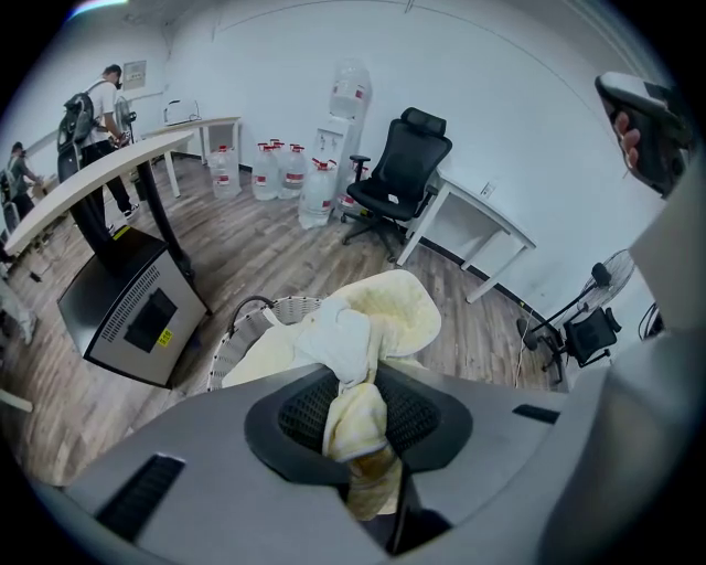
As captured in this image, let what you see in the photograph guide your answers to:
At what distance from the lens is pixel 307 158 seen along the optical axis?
1.799 m

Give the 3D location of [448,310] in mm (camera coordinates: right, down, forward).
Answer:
(819, 296, 1326)

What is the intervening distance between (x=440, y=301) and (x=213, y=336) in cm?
170.2

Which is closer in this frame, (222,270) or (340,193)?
(222,270)

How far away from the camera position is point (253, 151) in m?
1.969

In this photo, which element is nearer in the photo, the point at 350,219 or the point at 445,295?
the point at 445,295

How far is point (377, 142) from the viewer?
1.458 metres

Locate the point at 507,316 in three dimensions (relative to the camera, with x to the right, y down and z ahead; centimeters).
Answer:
(179.3, 46.2, 151.1)

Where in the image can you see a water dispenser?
[348,106]

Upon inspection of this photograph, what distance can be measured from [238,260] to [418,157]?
1.761 metres

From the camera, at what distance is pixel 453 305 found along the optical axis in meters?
1.385

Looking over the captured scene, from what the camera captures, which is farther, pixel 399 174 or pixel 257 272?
pixel 399 174

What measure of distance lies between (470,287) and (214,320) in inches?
90.58

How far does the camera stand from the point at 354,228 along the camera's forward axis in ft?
5.832

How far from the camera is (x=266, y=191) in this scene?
5.521 feet

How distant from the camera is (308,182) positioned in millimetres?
1342

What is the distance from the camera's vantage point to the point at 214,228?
4.164 ft

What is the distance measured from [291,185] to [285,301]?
1.853m
